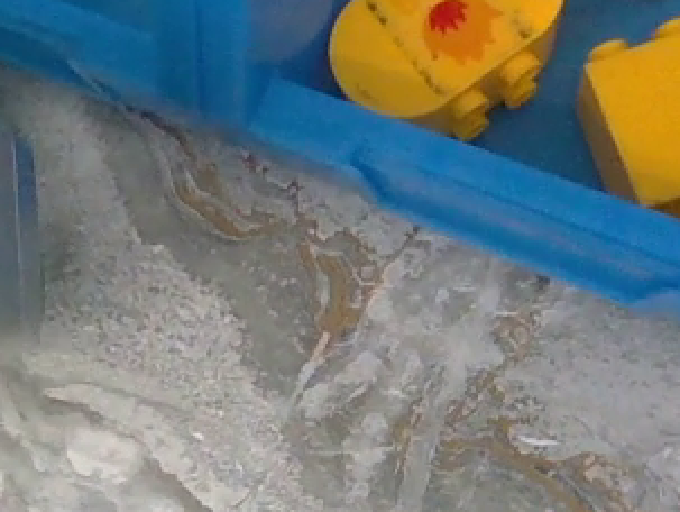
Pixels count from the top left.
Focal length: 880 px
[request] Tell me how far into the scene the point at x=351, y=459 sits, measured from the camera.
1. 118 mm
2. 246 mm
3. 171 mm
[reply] 2.
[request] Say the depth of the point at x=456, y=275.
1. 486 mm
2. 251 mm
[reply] 2.
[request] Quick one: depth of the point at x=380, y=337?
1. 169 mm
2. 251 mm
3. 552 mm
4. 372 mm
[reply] 2.
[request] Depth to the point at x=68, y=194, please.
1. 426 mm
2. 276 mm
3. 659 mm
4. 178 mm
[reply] 2.
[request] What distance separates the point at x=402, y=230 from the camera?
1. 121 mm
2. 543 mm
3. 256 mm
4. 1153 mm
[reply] 3.
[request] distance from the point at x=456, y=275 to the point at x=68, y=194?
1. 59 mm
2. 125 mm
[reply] 2.
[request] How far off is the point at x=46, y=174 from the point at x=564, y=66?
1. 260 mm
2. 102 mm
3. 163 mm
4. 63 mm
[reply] 3.
